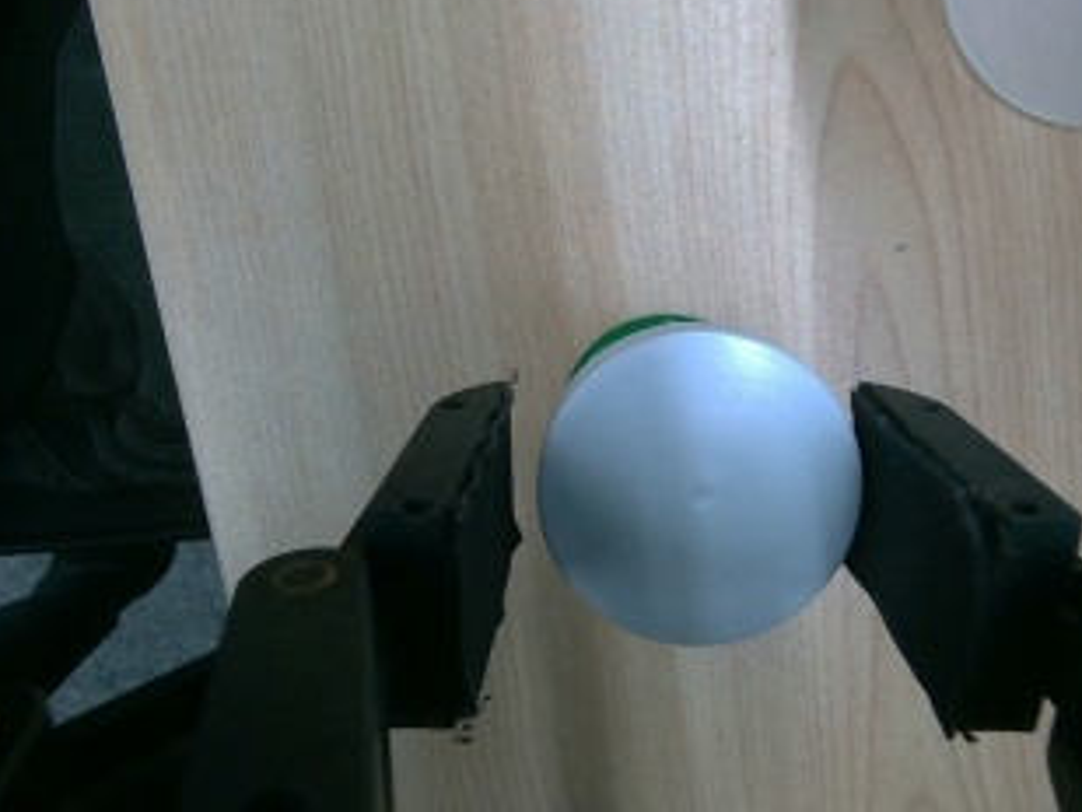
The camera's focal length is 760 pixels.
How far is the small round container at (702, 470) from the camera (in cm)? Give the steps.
True size ≈ 3.7 cm
Opposite edges: (550, 427), (846, 545)
Size in pixels = sqrt((846 - 550)^2 + (545 - 427)^2) = 319 px
Depth = focal length * true size / size in pixels = 760 * 3.7 / 319 = 8.8 cm
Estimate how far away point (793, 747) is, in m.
0.155
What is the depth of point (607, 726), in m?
0.154
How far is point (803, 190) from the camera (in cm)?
14.1
